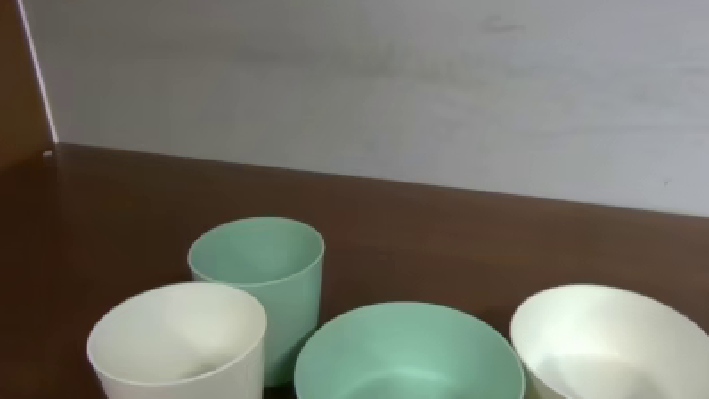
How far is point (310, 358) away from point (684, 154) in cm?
44.4

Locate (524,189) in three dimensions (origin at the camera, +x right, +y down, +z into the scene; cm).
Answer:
(18.5, -1.1, 61.6)

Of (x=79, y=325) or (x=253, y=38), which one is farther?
(x=253, y=38)

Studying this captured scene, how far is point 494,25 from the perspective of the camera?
56.0 cm

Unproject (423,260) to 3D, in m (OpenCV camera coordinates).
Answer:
(0.060, 0.053, 0.495)

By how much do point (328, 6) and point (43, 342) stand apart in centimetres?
39.5

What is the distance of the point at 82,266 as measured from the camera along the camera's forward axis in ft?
1.622

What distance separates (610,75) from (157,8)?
0.474 meters

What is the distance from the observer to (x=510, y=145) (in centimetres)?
60.1

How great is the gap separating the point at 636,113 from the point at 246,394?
46.5 cm

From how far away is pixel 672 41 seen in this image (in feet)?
1.697

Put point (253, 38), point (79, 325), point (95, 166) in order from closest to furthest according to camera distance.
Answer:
point (79, 325) < point (253, 38) < point (95, 166)

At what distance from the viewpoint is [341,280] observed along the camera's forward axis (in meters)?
0.467

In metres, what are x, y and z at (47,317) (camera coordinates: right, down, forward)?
(-0.218, 0.085, 0.430)

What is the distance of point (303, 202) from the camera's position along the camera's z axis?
0.603 metres

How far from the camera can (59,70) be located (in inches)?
28.56

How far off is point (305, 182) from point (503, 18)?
26.7 centimetres

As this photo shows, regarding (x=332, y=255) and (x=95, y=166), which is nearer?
(x=332, y=255)

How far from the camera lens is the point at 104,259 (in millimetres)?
506

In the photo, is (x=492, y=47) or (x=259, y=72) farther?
(x=259, y=72)

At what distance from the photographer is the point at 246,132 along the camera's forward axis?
0.686 meters

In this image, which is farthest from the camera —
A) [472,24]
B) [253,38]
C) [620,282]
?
[253,38]

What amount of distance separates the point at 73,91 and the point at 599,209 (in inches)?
24.34
